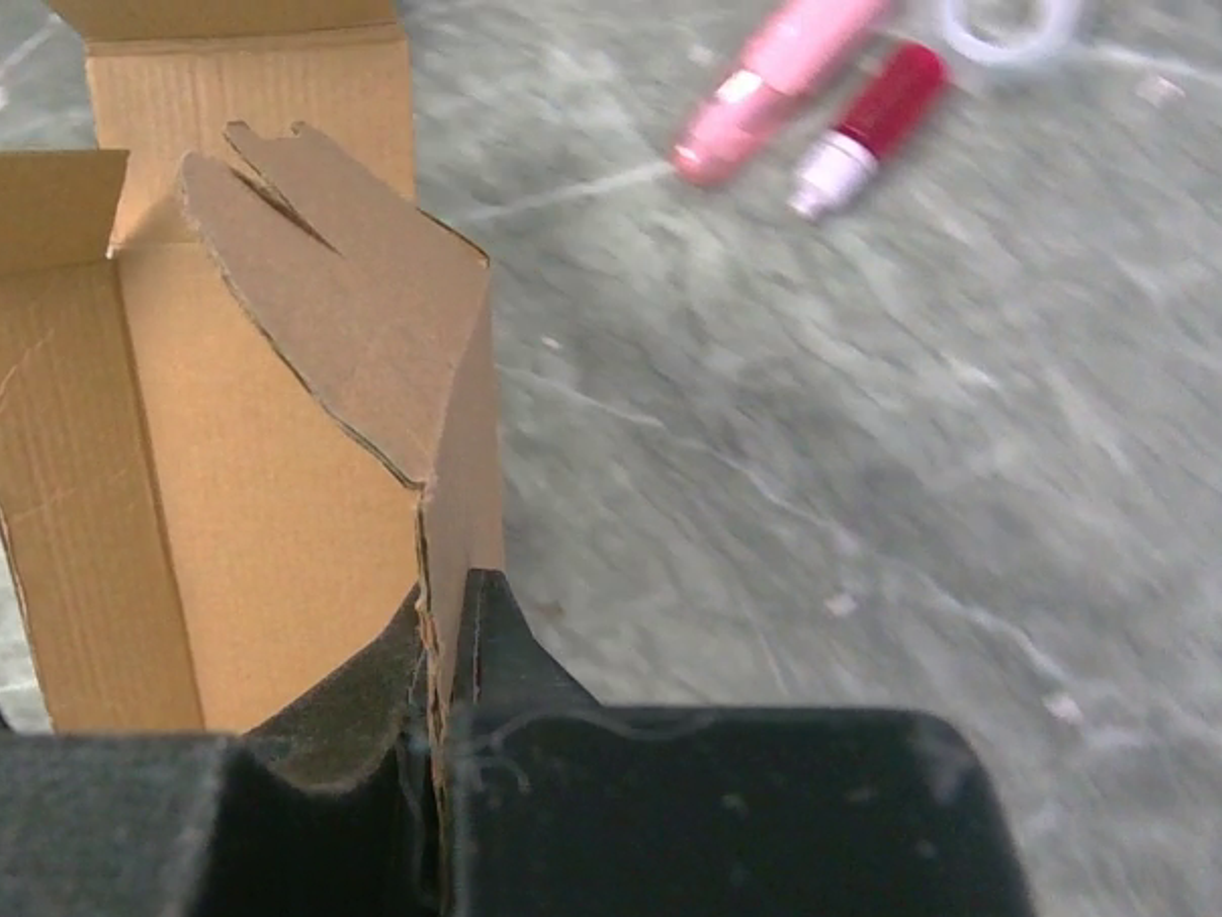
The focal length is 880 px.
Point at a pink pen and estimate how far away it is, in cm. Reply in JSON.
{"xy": [798, 65], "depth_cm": 27.5}
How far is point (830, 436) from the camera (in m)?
0.287
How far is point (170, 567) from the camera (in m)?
0.252
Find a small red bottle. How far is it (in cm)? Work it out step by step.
Location: (893, 102)
Endpoints: (800, 213), (935, 54)
Size in the image = sqrt((935 - 800)^2 + (213 - 54)^2) = 209 px
True size: about 6.1 cm
Distance from the camera = focal length * true size / size in the image = 880 * 6.1 / 209 = 25.7 cm
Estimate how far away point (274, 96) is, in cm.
21.0
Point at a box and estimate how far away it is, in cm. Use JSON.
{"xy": [274, 541], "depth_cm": 24.9}
